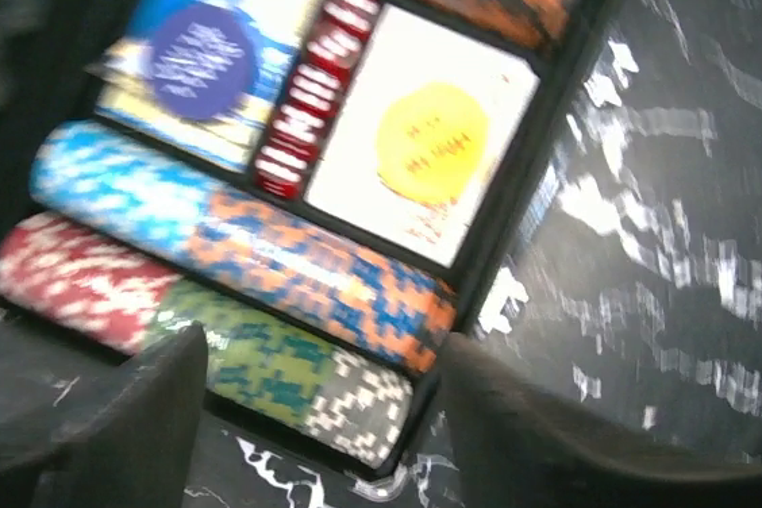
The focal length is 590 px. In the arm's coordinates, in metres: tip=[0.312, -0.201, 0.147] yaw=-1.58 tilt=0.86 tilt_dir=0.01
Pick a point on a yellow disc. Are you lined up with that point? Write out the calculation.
Yellow disc: at (437, 123)
Going straight down, the gripper lands at: (328, 315)
Error right in the picture ≈ 0.043 m
Error up in the picture ≈ 0.078 m
Picture right, in the arm's axes = (cos(yaw), sin(yaw)) = (cos(-1.58), sin(-1.58)) = (-0.009, -1.000)
Picture up, in the arm's axes = (-sin(yaw), cos(yaw)) = (1.000, -0.009)
Move = error right · picture right + error up · picture up = 0.043 · (-0.009, -1.000) + 0.078 · (1.000, -0.009) = (0.078, -0.044) m
Target = tip + move = (0.312, -0.201) + (0.078, -0.044) = (0.390, -0.245) m
Length of the move = √(0.078² + (-0.044)²) = 0.090 m
Lined up (within 0.02 m)? 0.090 ≥ 0.02, so no
